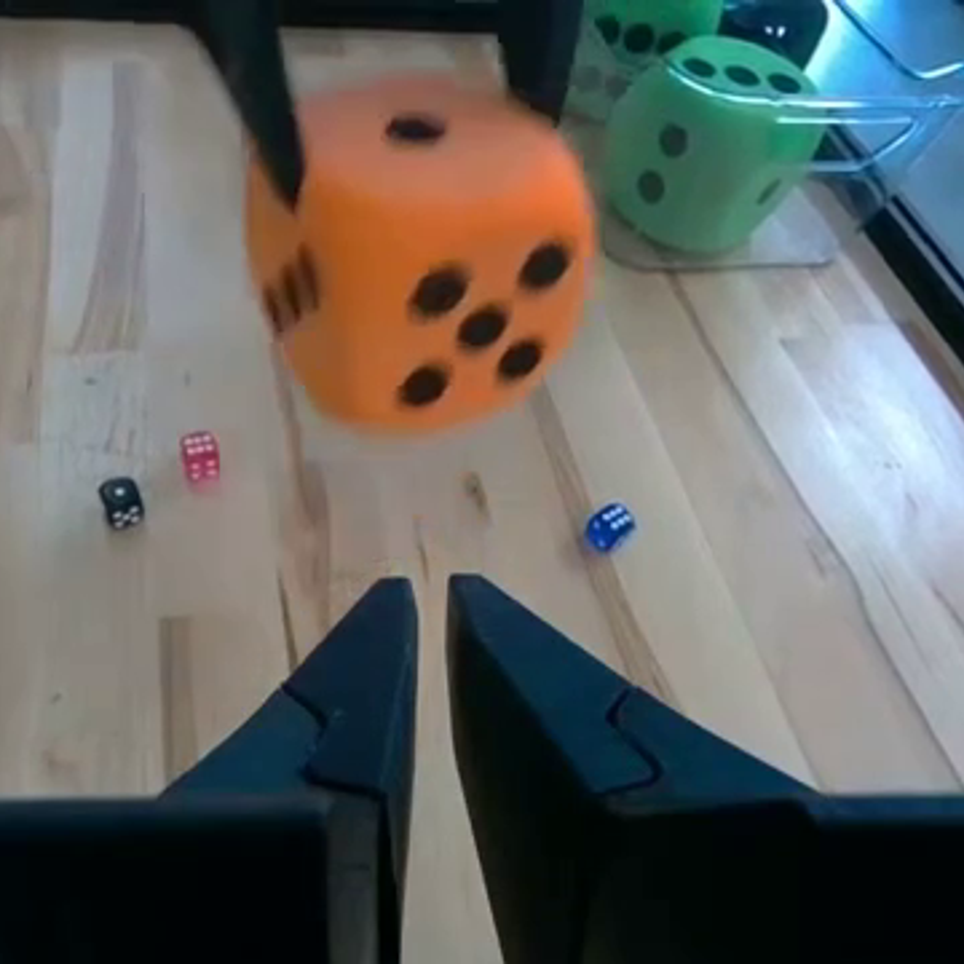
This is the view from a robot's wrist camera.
Relative to my fingertips, how far to the side is the green die near (705, 156) in centimeters? Answer: Something like 14.6 cm right.
Looking at the gripper, is the blue die near (611, 526) off to its left or its right? Answer: Right, judging by the image.
Estimate how far the pink die near (199, 453) sits to the left or right of the gripper tips. Use centimeters. Answer: 7.6 cm left, approximately.
the depth at the pink die near (199, 453) in centimeters? Answer: 34.2 cm, roughly.
How far in front of the tool tip does the green die near (705, 156) sit along the approach axis, ignoring sideways offset in centimeters? Answer: 33.5 cm ahead.
